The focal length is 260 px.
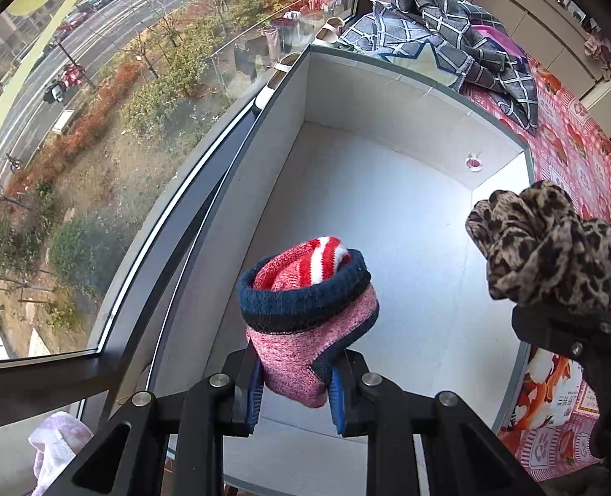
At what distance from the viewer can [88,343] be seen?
498 mm

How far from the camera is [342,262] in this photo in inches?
3.94

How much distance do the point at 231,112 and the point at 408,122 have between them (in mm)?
654

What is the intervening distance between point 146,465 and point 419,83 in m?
0.255

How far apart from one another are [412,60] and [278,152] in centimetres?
23.6

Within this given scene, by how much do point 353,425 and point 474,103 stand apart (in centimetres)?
22.4

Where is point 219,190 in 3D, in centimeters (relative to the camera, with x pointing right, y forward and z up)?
(-4.1, 11.8, 2.8)

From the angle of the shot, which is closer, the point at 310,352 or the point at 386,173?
the point at 310,352

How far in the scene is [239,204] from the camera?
0.495 feet

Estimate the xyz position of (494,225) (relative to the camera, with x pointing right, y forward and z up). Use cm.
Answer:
(6.9, 7.6, 0.9)

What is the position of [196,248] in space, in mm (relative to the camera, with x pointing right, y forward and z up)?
(-50, 112, 0)

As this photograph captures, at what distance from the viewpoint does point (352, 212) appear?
0.735ft

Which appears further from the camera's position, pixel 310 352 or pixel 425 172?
pixel 425 172

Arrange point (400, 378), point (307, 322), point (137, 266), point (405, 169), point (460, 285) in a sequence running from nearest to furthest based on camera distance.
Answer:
1. point (307, 322)
2. point (400, 378)
3. point (460, 285)
4. point (405, 169)
5. point (137, 266)

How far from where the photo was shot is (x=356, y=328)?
0.300 ft

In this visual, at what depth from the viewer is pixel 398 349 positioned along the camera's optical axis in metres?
0.198

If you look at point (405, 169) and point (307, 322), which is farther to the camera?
point (405, 169)

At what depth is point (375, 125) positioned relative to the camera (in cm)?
22.1

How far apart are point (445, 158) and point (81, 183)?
190.1 cm

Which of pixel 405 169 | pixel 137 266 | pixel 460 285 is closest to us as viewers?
pixel 460 285

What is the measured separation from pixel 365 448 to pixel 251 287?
180 mm

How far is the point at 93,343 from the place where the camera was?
1.654 ft

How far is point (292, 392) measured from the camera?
3.33 inches
